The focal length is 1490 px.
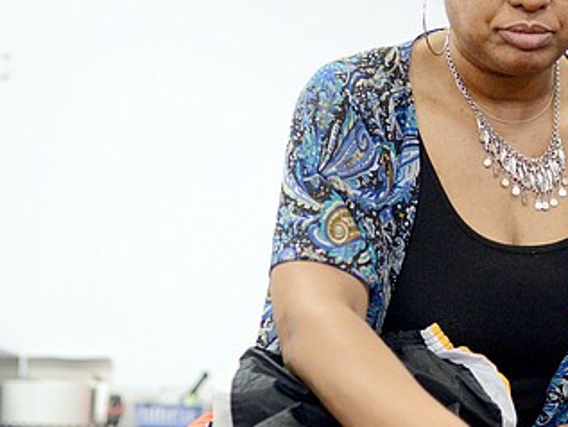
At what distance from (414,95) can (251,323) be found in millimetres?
2323

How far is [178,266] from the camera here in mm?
3797

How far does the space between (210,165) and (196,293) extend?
1.10ft

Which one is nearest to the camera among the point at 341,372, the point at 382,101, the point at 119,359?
the point at 341,372

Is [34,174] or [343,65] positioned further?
[34,174]

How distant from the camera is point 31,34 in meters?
3.92

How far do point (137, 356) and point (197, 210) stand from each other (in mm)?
402

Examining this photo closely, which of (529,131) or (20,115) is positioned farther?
(20,115)

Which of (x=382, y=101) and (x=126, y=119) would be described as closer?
(x=382, y=101)

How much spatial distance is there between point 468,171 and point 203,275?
7.69 feet

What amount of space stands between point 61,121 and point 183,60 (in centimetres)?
36

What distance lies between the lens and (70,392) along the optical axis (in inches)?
135

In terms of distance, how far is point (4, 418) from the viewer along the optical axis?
3472 millimetres

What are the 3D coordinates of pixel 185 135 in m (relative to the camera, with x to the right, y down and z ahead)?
(-0.26, -0.20, 3.87)

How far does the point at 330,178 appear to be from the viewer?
1.37 metres

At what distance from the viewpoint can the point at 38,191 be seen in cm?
383

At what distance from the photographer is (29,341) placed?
375 centimetres

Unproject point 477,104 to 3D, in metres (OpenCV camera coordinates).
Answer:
(0.20, -0.11, 1.55)

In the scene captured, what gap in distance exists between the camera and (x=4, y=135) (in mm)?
3863

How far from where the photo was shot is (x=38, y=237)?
150 inches

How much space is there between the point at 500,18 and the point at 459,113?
4.5 inches

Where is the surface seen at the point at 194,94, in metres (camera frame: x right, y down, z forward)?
(-0.23, -0.31, 3.90)

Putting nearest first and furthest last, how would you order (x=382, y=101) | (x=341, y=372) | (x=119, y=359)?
(x=341, y=372) < (x=382, y=101) < (x=119, y=359)
